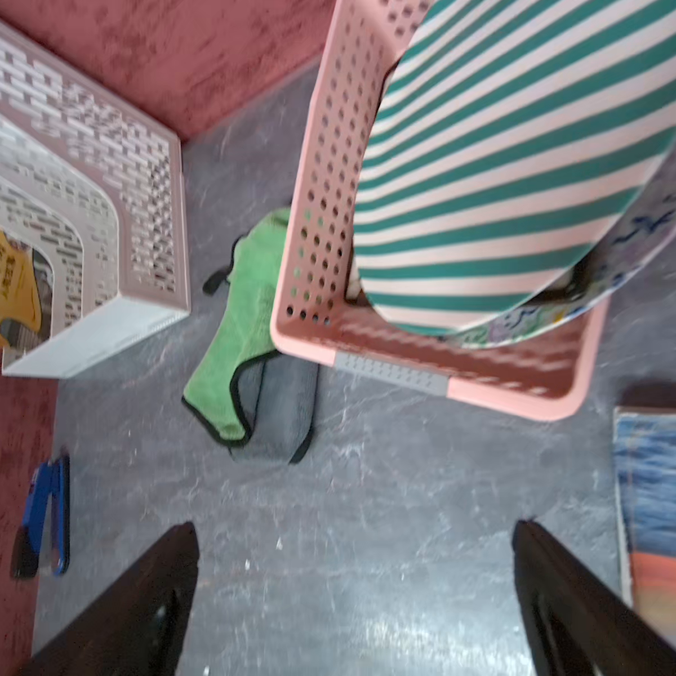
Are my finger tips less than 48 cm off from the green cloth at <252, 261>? Yes.
